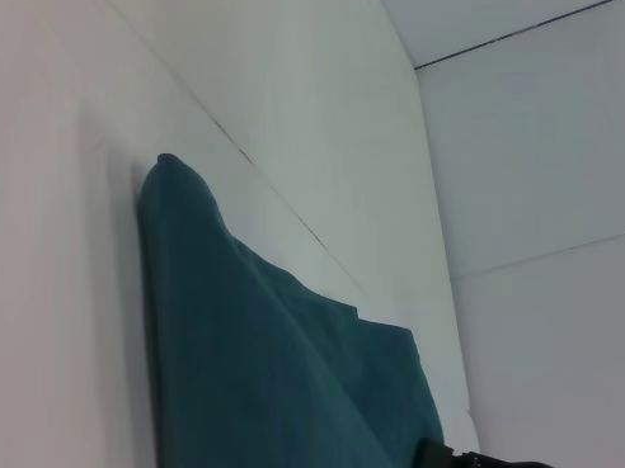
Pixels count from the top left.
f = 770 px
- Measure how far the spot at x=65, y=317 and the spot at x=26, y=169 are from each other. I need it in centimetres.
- About 5.7 cm.
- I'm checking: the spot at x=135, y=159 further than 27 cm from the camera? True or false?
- True.
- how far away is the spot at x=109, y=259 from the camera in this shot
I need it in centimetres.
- I'd say 32.7 cm.
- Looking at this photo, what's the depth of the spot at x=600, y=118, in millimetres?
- 1056 mm from the camera.
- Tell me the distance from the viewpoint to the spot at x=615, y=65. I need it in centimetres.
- The camera is 108.3 cm from the spot at x=615, y=65.
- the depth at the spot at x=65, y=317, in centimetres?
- About 29.2 cm.
